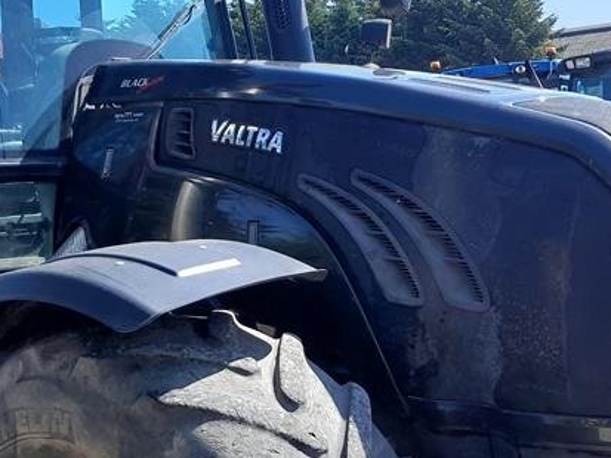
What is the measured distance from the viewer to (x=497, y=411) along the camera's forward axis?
8.79 ft

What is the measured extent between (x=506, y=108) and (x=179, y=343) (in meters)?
0.91

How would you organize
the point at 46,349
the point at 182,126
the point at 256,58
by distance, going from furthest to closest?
1. the point at 256,58
2. the point at 182,126
3. the point at 46,349

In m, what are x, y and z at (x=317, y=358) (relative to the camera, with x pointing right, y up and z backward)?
(0.03, -0.31, -2.96)

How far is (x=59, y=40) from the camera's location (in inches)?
143

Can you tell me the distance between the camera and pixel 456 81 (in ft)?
10.3

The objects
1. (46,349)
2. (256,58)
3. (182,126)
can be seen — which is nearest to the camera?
(46,349)

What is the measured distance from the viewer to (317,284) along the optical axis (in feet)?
9.58

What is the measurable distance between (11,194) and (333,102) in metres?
1.04

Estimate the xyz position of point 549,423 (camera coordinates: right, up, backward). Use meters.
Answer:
(0.50, -0.40, -2.62)

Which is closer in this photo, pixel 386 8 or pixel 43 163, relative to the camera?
pixel 43 163

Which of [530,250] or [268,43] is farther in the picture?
[268,43]

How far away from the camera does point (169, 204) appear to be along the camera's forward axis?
10.5 ft

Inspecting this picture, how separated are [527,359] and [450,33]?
31149mm

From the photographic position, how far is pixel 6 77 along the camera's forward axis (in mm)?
3500

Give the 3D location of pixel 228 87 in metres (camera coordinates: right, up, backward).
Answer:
(-0.20, 0.36, -3.17)

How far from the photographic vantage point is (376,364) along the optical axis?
9.29 feet

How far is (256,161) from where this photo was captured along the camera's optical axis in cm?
304

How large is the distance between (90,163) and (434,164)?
1089mm

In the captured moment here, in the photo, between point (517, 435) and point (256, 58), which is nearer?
point (517, 435)

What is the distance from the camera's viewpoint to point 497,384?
2.68m

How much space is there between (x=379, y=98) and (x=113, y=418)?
1024mm

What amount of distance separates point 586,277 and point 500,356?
0.81 ft
